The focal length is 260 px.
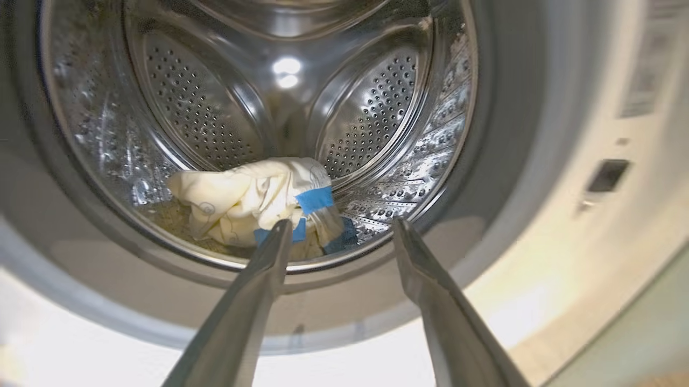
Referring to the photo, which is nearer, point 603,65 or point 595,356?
point 603,65

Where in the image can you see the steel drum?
[372, 108]

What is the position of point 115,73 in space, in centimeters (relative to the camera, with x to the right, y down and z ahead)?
(-28.4, -14.3, 31.4)

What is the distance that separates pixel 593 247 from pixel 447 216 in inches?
3.82

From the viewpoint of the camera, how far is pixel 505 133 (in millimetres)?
143

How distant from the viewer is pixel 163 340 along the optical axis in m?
0.191

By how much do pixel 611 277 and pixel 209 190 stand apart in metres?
0.400

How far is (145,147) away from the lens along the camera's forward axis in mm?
349

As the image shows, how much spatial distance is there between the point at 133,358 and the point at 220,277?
0.086 meters

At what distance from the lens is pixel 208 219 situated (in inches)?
13.57

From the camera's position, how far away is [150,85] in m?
0.362

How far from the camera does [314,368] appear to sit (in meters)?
0.230

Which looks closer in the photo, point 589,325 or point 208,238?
point 589,325

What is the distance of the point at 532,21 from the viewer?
0.105 m

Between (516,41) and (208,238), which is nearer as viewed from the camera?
(516,41)

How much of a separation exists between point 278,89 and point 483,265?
0.428m

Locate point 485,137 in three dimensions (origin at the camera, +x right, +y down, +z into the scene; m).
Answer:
(0.086, -0.031, 0.157)

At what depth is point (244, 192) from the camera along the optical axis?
0.342 m
